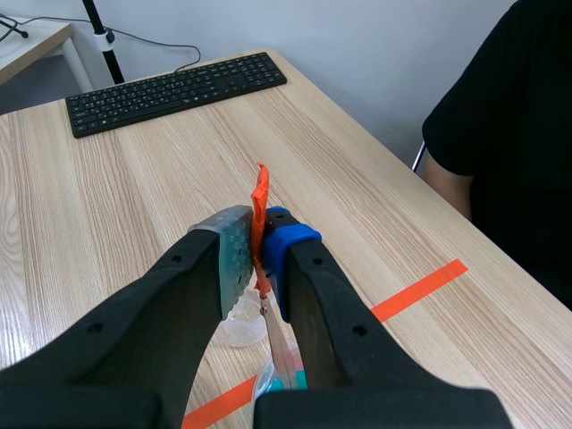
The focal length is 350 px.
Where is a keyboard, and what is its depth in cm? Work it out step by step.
Position in the image: (174, 87)
Endpoints: (69, 118), (279, 68)
Apparent span = √((279 - 69)² + (118 - 68)²) = 216 px
True span ≈ 42.2 cm
Depth = focal length · true span / apparent span = 350 · 42.2 / 216 = 68.4 cm
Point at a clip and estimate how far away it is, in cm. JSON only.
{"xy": [260, 214], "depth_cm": 12.1}
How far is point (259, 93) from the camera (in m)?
0.719
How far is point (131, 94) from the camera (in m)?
0.681
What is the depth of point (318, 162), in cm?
59.2
